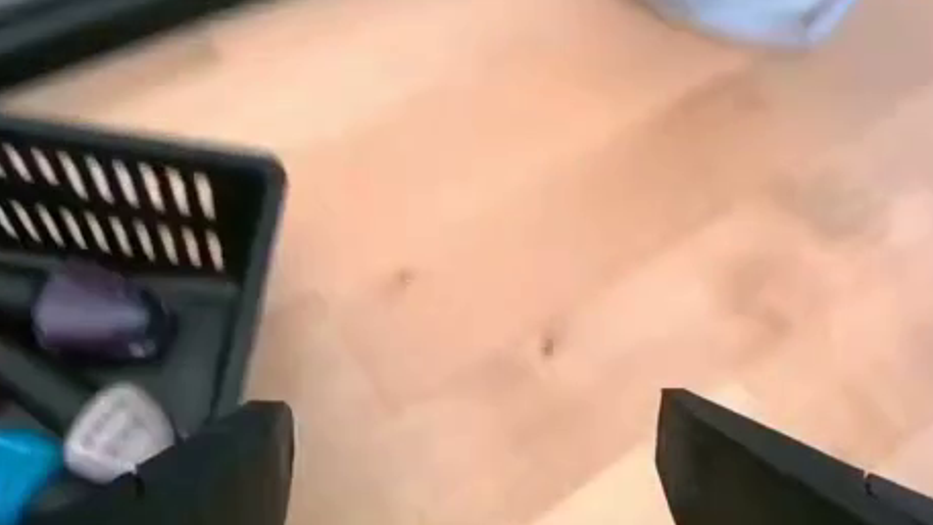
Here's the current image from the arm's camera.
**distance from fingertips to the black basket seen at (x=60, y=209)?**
13.4 cm.

